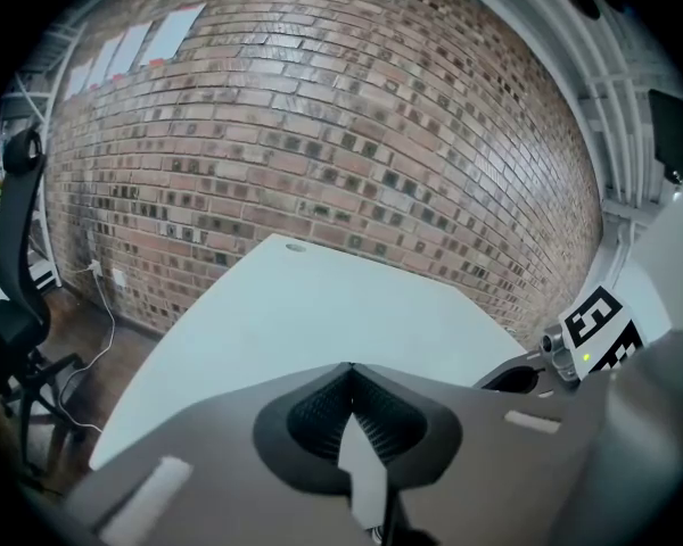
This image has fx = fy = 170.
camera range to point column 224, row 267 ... 0.568 metres
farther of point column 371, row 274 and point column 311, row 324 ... point column 371, row 274
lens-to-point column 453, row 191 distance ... 0.545 metres
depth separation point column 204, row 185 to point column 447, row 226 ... 0.159 metres
